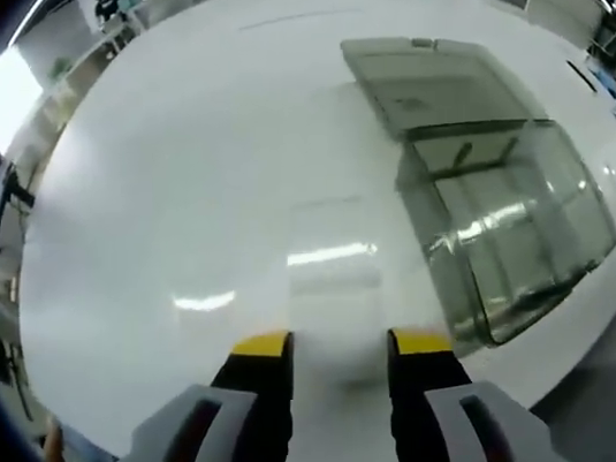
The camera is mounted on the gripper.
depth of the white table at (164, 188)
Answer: 18.7 centimetres.
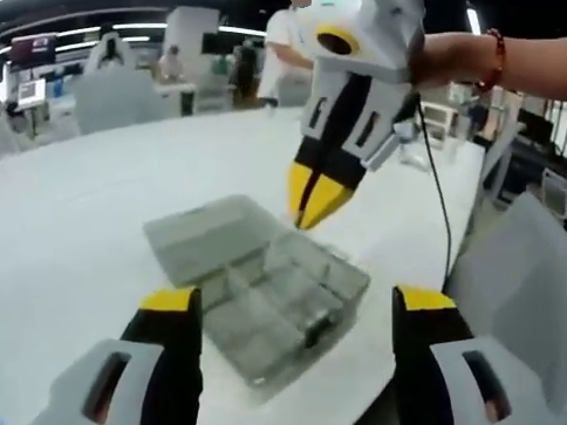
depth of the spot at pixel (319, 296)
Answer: 23.3 centimetres.
